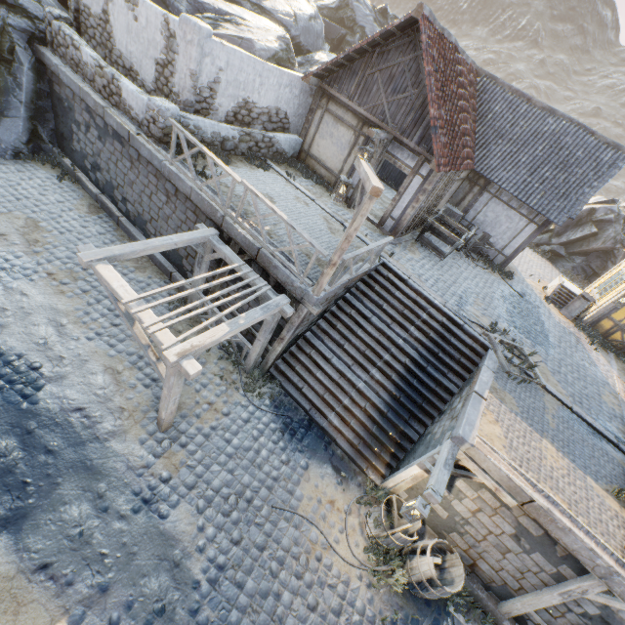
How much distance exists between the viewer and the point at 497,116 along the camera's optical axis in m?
13.9

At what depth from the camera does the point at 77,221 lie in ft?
35.3

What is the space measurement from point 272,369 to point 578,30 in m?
111

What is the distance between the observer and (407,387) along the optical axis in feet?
31.0

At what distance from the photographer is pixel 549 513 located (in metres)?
6.20

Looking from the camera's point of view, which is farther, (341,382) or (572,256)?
(572,256)

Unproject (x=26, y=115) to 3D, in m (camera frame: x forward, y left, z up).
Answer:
(11.39, 10.41, 7.17)

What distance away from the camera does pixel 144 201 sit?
1056 cm

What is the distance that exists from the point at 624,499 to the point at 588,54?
108 m

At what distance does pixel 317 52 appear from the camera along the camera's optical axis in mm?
21594

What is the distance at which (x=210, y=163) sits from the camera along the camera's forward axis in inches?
326

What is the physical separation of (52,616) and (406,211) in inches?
526

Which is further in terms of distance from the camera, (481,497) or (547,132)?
(547,132)

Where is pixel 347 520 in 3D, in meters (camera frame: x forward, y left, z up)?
(7.70, -0.85, -5.11)

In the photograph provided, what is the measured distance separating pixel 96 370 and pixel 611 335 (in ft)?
64.8

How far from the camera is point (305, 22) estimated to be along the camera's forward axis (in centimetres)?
1956

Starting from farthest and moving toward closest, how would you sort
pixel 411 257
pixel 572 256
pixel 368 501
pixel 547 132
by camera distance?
1. pixel 572 256
2. pixel 547 132
3. pixel 411 257
4. pixel 368 501

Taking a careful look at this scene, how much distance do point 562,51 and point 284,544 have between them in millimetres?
106327

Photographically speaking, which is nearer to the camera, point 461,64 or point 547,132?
point 461,64

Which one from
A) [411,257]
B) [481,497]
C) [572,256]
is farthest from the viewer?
[572,256]

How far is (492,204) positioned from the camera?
14.5 m

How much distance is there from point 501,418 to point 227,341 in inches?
308

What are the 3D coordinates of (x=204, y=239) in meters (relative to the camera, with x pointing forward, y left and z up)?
(8.11, 2.80, 1.89)
